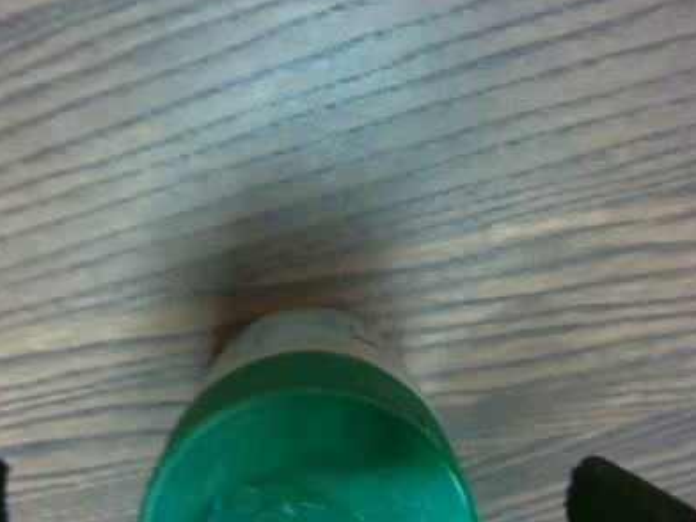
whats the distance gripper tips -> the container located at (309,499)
approx 0.4 centimeters

